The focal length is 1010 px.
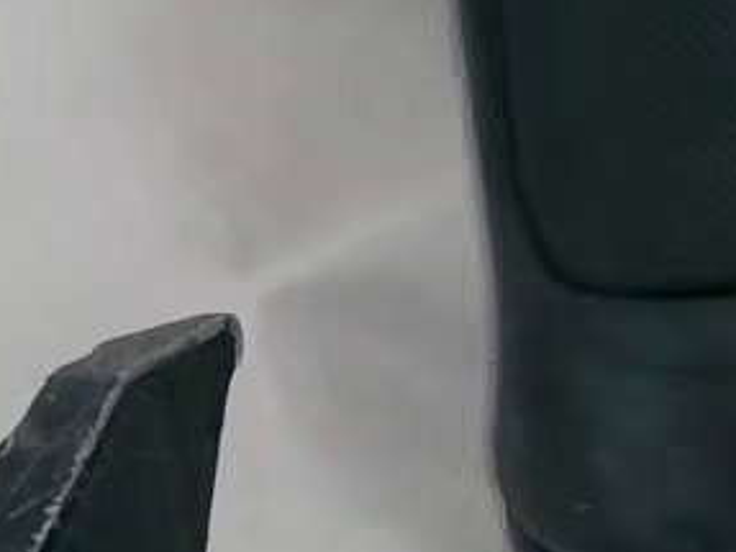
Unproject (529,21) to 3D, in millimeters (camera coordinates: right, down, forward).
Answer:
(11, -18, 68)

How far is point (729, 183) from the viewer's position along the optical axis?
0.218 feet

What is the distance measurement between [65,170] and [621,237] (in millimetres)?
69

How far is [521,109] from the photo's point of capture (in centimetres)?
7.1

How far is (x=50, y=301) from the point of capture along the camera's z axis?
12.2 cm

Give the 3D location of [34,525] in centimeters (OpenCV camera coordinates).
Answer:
(-2.1, 1.6, 6.7)

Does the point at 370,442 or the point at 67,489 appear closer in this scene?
the point at 67,489

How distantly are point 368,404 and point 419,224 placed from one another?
2.2cm

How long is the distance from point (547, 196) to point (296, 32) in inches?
1.61

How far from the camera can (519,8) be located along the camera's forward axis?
0.224ft

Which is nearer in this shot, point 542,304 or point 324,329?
point 542,304

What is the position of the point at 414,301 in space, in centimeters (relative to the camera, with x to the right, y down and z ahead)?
(0.5, 0.3, 11.0)

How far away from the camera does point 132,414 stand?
0.077 metres

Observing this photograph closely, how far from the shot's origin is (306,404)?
116 mm

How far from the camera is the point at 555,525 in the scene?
0.081m

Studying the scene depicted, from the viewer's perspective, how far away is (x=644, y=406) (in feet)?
0.241

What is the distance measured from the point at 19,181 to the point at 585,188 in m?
0.072

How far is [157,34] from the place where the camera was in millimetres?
107

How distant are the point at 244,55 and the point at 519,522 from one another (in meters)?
0.054

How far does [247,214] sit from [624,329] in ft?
0.168

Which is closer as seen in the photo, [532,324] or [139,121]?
[532,324]
